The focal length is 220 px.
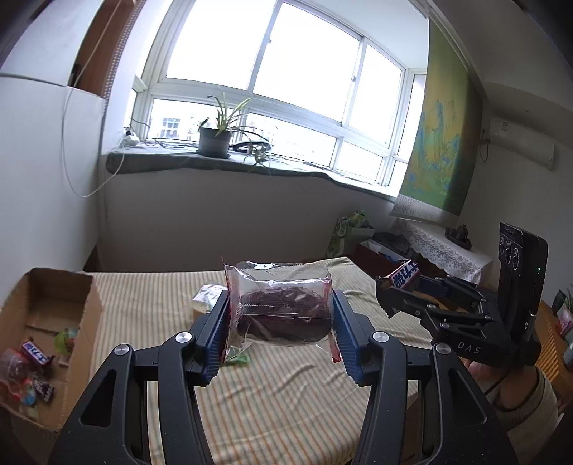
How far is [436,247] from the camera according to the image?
107.3 centimetres

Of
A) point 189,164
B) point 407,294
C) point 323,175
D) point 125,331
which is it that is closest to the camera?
point 407,294

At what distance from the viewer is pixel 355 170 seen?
2.01 metres

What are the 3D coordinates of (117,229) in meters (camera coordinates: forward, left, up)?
(0.662, 0.623, 0.034)

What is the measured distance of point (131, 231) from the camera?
2.272 ft

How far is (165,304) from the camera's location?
33.0cm

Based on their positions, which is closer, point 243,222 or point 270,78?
point 243,222

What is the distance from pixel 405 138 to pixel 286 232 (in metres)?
1.95

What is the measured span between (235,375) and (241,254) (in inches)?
27.82

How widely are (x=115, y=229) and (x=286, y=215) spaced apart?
72.1cm

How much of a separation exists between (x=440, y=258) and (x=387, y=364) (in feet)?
4.36

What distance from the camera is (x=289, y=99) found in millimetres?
1460

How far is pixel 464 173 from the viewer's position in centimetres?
153.5

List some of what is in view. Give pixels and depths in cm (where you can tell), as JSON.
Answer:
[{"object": "striped table", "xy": [286, 411], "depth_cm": 21.5}, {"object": "clear snack packet", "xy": [282, 307]}]

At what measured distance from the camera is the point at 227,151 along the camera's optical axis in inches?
32.66

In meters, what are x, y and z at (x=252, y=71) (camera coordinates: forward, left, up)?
(1.222, 0.213, 1.179)

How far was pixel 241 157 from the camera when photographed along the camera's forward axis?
87.7 cm

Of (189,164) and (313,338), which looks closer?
(313,338)
